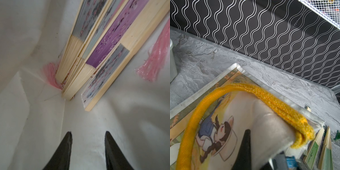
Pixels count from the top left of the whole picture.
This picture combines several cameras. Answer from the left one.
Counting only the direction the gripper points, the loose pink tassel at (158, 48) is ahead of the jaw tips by 1.5in.
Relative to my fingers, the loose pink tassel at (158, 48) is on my right.
